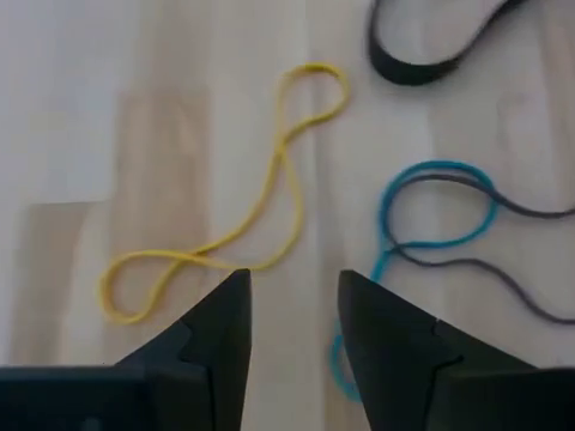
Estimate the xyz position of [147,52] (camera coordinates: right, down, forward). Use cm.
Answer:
(-6.3, -7.4, 17.1)

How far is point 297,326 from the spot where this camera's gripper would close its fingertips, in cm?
4.4

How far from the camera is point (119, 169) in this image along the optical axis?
0.535 ft

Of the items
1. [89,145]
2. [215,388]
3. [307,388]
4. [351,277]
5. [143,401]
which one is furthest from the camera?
[89,145]

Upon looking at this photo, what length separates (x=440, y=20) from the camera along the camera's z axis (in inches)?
6.46

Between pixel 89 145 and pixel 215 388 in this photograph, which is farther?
pixel 89 145

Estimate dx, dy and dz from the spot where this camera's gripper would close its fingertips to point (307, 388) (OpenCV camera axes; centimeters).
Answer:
(0.5, 4.4, 3.4)

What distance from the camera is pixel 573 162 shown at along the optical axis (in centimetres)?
15.1

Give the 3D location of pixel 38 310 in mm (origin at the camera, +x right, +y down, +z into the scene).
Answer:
(-105, 40, 155)

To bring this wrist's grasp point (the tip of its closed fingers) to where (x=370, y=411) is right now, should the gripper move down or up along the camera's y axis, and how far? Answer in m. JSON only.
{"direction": "down", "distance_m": 0.023}

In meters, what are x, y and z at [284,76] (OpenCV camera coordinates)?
(-0.002, -0.059, 0.165)

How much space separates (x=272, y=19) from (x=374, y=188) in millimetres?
87

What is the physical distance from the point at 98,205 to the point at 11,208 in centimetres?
4.2

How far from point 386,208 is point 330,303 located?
1.67 inches

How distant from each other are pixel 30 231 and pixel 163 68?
9.3cm

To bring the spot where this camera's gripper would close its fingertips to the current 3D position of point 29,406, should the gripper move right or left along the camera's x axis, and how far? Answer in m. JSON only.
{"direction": "left", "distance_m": 0.026}

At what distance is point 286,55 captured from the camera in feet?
0.546

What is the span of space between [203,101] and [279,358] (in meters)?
0.111

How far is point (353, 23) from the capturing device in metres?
0.167

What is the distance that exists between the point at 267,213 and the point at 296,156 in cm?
2.6

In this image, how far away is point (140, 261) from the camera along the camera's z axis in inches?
6.14

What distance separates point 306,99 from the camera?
16.2cm

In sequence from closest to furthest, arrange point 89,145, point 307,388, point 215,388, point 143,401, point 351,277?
point 143,401
point 215,388
point 351,277
point 307,388
point 89,145

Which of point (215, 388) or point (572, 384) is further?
point (215, 388)

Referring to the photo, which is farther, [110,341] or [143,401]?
[110,341]

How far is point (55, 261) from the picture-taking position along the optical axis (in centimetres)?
15.8

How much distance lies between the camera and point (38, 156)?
0.547 ft
